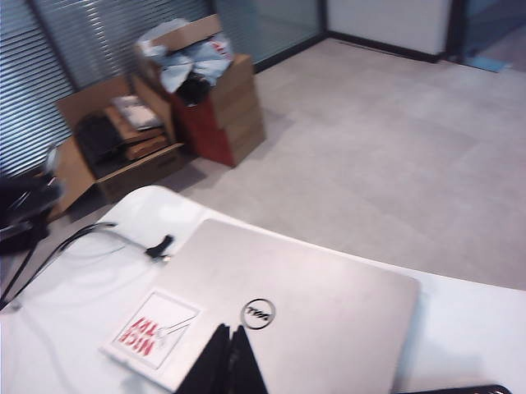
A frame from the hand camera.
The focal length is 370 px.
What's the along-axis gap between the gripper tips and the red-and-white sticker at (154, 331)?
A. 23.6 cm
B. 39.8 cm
A
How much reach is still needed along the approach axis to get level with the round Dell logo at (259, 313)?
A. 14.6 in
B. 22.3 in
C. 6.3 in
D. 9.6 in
D
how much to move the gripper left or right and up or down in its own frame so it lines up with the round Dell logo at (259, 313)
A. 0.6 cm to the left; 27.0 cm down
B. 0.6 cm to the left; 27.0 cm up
A
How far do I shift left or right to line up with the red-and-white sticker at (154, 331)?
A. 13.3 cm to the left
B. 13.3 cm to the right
A
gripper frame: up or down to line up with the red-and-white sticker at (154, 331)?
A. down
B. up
A
